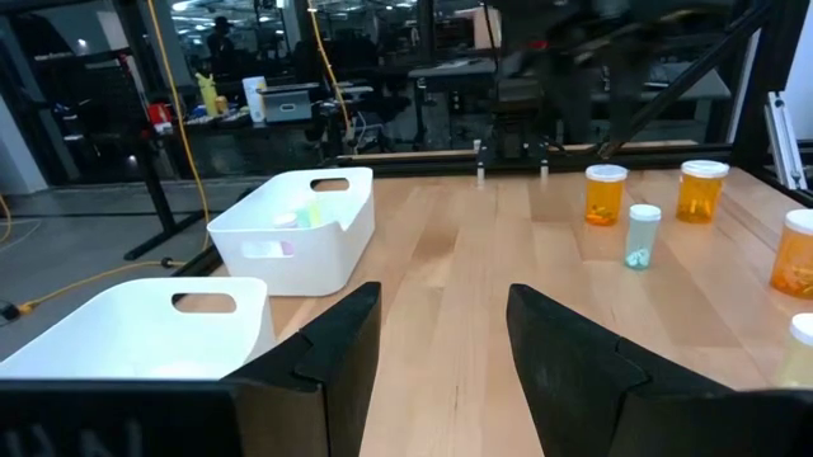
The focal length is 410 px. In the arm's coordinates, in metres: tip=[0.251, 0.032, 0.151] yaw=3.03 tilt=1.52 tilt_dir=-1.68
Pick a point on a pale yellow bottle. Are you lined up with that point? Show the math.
Pale yellow bottle: at (794, 376)
Where the gripper would land if lowered straight down: below the image
Error right in the image ≈ 0.236 m
Error up in the image ≈ 0.123 m
Image right, in the arm's axes = (cos(yaw), sin(yaw)) = (cos(3.03), sin(3.03)) = (-0.994, 0.111)
Image up, in the arm's axes = (-sin(yaw), cos(yaw)) = (-0.111, -0.994)
Move = error right · image right + error up · image up = 0.236 · (-0.994, 0.111) + 0.123 · (-0.111, -0.994) = (-0.248, -0.096) m
Goal = tip + move = (0.251, 0.032) + (-0.248, -0.096) = (0.003, -0.064) m
Length of the move = √((-0.248)² + (-0.096)²) = 0.266 m
Lined up (within 0.02 m)? 0.266 ≥ 0.02, so no
